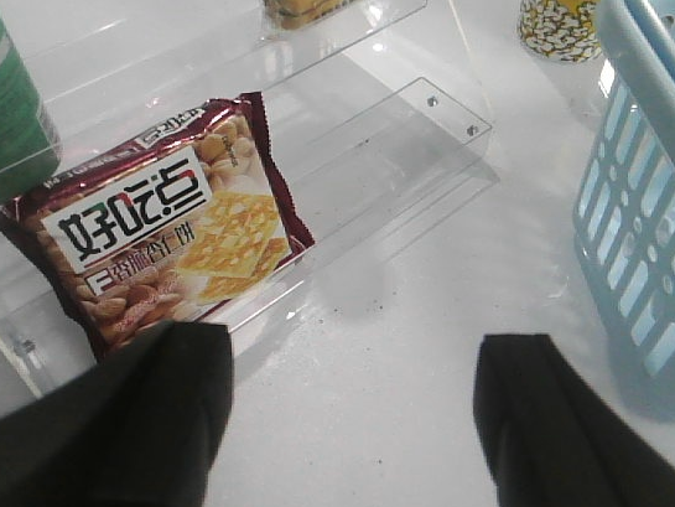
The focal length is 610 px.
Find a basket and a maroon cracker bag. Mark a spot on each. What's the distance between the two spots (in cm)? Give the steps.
Basket: pixel (666, 207), depth ≈ 29.7 cm
Maroon cracker bag: pixel (166, 226), depth ≈ 32.4 cm
Offset in the image plane ≈ 25.2 cm
Depth offset = 32.4 − 29.7 = 2.7 cm
Distance = √(offset in the image plane² + depth offset²) = √(25.2² + 2.7²) = 25.3 cm
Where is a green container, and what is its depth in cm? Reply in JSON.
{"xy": [11, 139], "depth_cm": 29.7}
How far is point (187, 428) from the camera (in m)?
0.085
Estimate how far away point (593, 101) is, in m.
0.530
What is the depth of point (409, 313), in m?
0.401
